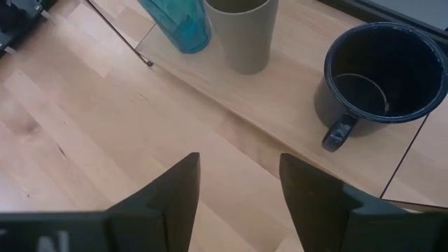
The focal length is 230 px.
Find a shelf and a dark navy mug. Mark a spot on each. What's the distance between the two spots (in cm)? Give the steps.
Shelf: pixel (280, 99), depth ≈ 30.9 cm
Dark navy mug: pixel (381, 73), depth ≈ 27.5 cm
Gap across the image ≈ 11.9 cm
Depth gap = 30.9 - 27.5 = 3.4 cm
Total distance = √(gap across the image² + depth gap²) = √(11.9² + 3.4²) = 12.4 cm
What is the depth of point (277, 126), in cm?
29.9
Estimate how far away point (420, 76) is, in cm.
22.5
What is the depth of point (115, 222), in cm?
3.4
